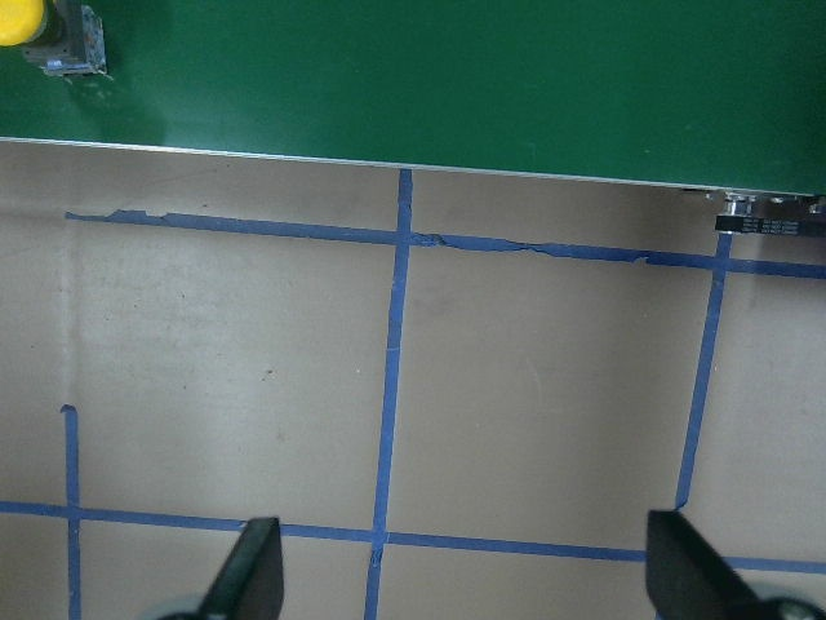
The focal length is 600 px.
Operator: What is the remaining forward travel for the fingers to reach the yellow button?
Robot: Approximately 16 centimetres.
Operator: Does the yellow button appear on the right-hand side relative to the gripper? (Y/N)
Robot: N
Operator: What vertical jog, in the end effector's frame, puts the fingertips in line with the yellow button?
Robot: Around 18 centimetres up, I think.
